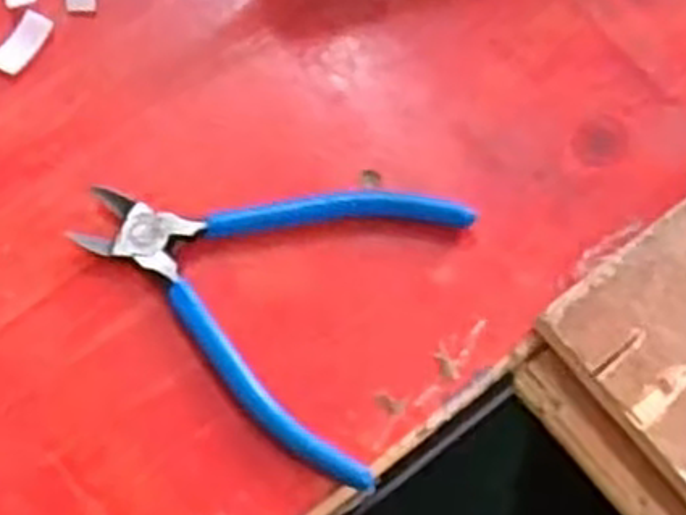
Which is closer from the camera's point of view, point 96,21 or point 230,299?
point 230,299

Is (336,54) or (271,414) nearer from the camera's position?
(271,414)

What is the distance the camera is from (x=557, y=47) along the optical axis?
1.621 ft

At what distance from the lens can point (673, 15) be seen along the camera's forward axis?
1.644 ft

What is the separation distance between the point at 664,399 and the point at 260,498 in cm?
15.4

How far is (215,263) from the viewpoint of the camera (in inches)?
17.64

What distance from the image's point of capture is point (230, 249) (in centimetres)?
45.2

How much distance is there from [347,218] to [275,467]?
105 mm

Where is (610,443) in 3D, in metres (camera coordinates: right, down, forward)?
(0.102, 0.071, 0.434)

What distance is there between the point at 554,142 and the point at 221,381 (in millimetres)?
171

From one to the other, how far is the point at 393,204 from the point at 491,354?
0.238 ft

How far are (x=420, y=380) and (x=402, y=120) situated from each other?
0.374ft

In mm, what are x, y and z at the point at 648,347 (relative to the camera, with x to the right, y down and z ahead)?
(116, 34, 431)

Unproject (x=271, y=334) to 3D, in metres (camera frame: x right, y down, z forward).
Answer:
(-0.027, 0.030, 0.439)

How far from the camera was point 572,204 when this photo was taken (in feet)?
1.55

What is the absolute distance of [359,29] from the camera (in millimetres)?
502

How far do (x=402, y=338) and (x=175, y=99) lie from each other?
142 mm

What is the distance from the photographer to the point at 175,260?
0.45 meters

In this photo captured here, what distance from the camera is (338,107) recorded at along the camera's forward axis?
19.19 inches

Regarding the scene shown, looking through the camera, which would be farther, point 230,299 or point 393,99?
point 393,99

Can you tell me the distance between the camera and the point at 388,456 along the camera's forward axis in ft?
1.40
